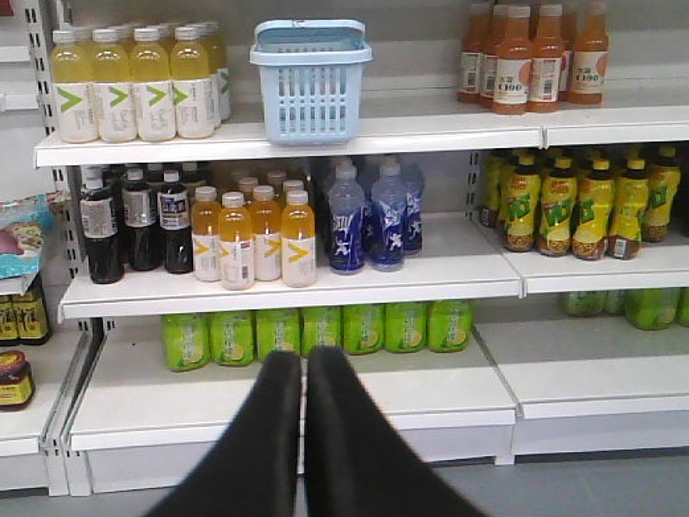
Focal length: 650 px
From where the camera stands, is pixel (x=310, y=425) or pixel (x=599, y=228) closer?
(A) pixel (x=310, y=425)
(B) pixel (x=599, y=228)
(A) pixel (x=310, y=425)
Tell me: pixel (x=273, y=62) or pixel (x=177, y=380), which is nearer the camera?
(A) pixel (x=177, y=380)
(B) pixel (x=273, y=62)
(B) pixel (x=273, y=62)
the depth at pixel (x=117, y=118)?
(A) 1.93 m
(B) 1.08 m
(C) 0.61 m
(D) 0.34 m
(B) 1.08 m
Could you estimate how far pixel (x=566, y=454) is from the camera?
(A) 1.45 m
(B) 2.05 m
(A) 1.45 m
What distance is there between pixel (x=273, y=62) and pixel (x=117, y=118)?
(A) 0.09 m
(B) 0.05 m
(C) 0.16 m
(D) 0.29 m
(D) 0.29 m
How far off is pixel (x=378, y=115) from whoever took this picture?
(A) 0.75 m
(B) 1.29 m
(B) 1.29 m
